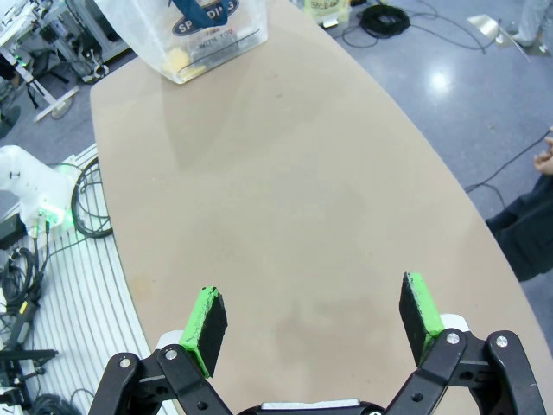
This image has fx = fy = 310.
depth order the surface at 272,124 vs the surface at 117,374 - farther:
The surface at 272,124.
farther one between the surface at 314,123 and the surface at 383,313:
The surface at 314,123.
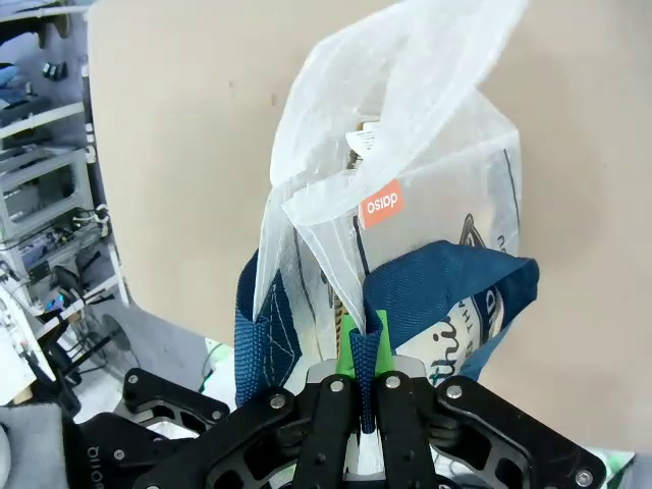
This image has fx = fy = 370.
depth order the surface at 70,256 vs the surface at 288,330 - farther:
The surface at 70,256.
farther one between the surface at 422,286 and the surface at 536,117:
The surface at 536,117.
